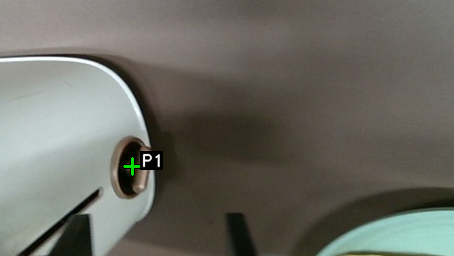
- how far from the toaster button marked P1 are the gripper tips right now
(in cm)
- Around 10.7 cm, I'd say.
